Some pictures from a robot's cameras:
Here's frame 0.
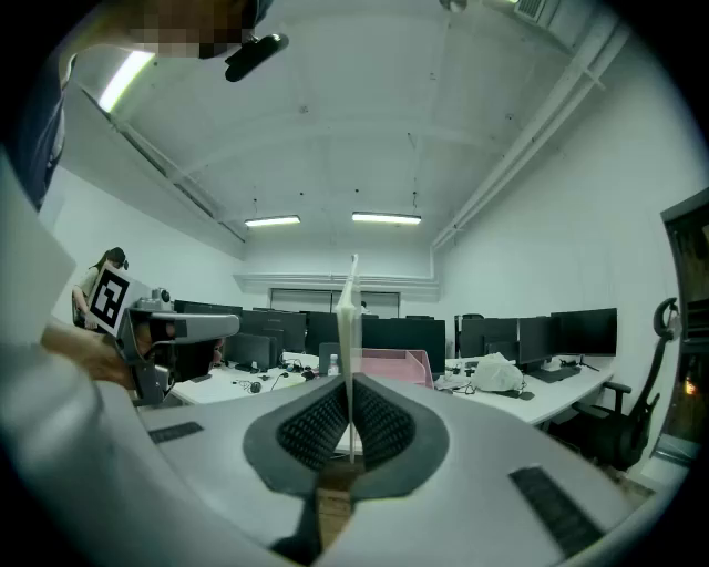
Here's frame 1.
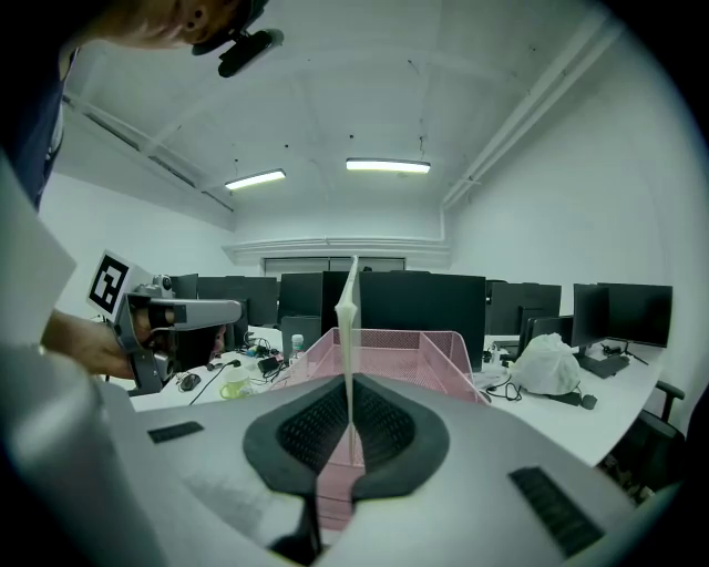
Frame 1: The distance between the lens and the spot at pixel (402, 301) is 0.48 m.
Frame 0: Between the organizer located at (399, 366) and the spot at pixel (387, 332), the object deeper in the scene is the spot at pixel (387, 332).
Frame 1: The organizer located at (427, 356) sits 0.33 m from the camera.
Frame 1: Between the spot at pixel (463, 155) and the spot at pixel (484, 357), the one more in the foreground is the spot at pixel (484, 357).
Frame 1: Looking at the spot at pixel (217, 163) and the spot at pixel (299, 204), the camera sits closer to the spot at pixel (217, 163).
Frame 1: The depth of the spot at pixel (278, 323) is 1.01 m.
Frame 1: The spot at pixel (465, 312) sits 0.46 m from the camera.
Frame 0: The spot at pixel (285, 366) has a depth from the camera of 1.14 m.
